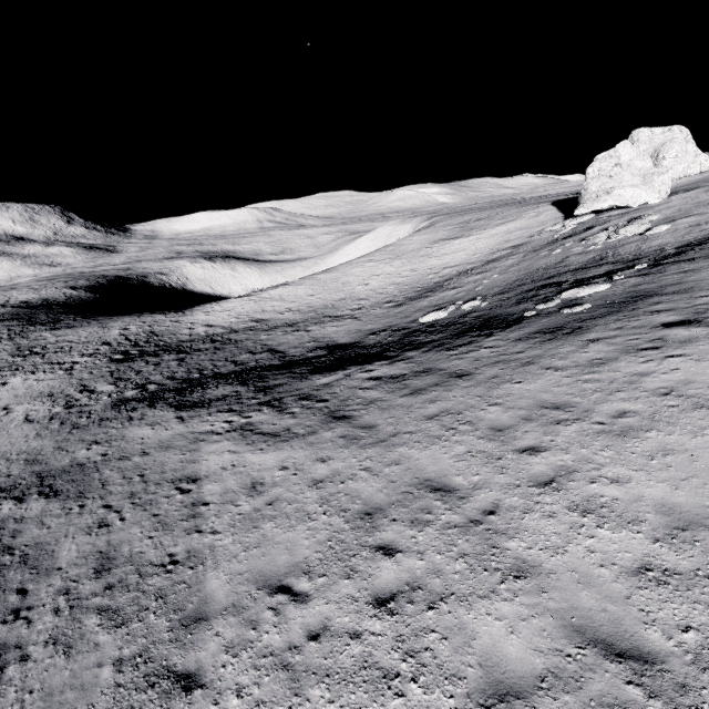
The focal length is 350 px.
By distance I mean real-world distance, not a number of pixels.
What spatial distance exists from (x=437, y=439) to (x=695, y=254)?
17.7 meters

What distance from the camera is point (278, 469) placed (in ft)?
37.7

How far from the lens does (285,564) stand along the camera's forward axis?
26.1ft

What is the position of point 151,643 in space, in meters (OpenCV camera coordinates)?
(-4.11, 5.83, 7.16)

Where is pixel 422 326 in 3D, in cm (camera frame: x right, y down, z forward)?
(442, -183, 2300)

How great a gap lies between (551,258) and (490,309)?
10870 mm

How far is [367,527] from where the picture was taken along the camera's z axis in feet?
26.9

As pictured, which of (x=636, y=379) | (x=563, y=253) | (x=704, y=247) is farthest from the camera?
(x=563, y=253)

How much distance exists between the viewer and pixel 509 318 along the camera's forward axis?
58.9 ft

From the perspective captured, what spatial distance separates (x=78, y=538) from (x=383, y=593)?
1003cm

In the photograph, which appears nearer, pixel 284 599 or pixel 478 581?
pixel 478 581

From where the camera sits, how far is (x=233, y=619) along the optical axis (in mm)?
7145

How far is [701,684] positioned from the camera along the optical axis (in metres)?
4.45

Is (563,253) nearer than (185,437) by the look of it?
No

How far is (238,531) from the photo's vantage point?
9.41m

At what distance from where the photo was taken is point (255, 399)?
60.6ft

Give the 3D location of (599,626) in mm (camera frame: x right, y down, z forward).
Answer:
(3648, 4043, 5270)

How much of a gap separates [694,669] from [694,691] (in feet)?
0.86

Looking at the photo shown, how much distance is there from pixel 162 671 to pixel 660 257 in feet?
84.2

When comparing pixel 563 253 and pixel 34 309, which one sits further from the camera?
pixel 34 309

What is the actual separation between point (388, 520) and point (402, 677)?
9.83 ft

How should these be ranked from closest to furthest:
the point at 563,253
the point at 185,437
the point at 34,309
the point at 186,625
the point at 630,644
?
1. the point at 630,644
2. the point at 186,625
3. the point at 185,437
4. the point at 563,253
5. the point at 34,309

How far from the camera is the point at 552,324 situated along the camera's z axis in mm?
15000
